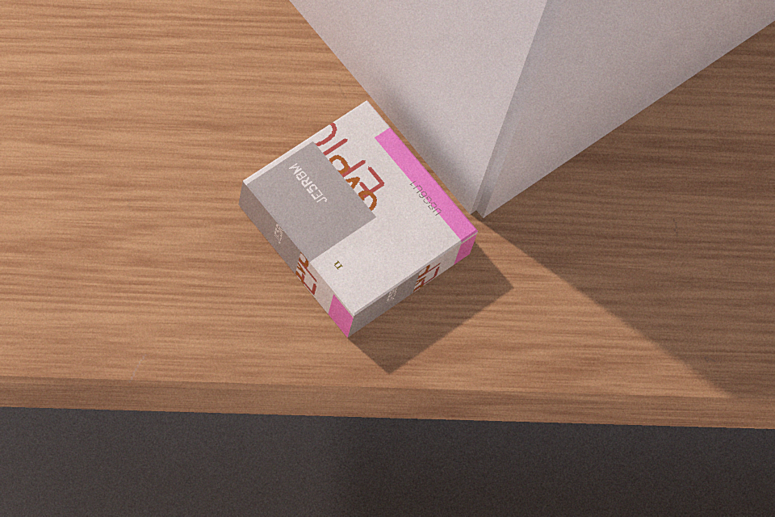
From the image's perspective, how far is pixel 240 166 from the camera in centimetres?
115.3

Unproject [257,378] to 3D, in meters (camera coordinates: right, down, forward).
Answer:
(-0.052, 0.048, 1.115)

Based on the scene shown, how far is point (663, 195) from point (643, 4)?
0.430ft

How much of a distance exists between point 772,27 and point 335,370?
0.257m

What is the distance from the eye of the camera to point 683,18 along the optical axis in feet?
3.664

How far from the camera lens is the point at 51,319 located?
111.4cm

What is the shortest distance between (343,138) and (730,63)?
183 mm

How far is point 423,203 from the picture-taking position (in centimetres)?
113.0

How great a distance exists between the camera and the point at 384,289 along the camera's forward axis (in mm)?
1112

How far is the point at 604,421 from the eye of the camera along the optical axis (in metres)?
1.154

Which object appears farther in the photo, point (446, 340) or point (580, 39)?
point (446, 340)

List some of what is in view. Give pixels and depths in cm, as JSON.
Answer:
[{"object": "box", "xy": [357, 218], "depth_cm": 112.4}]

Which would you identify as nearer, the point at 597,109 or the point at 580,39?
the point at 580,39

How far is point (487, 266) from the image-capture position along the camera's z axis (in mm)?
1149

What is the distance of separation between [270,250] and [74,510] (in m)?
0.805

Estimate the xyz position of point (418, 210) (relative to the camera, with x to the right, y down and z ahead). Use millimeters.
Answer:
(13, -19, 1129)

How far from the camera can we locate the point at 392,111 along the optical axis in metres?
1.165
